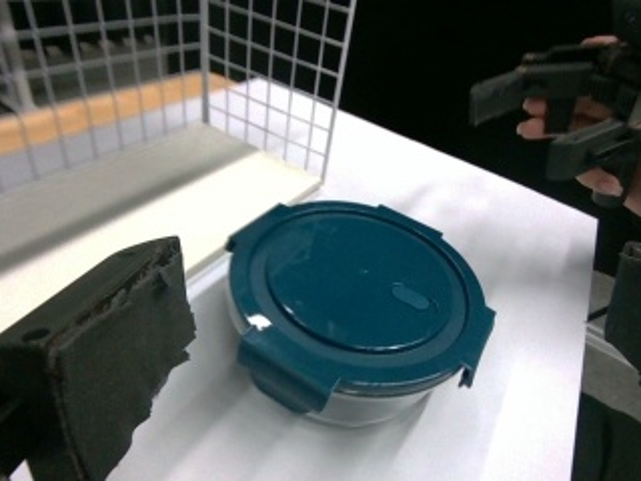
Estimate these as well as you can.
What's the difference between how far the spot at pixel (211,345) is and how far the container at (357,291) is from the camera?
Around 44mm
I need to know which is nearer the camera, the spot at pixel (223,207) or the spot at pixel (629,131).
The spot at pixel (629,131)
Distance from camera to the spot at pixel (619,395) minus distance to the spot at pixel (99,403): what is it?
Around 884mm
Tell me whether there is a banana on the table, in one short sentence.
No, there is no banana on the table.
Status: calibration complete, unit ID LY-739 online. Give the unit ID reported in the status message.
The unit ID is LY-739.
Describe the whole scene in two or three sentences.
A round clear container with a dark teal clip-on lid sits on a white tabletop. Behind it are a pale flat board and a wire panel, and dark gripper jaws show at the edges of the view. At the upper right, a hand is next to another dark gripper-like device against a black background.
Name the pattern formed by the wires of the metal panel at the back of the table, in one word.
Grid
Please report the distance between the lens and the spot at pixel (209,403).
Around 247mm
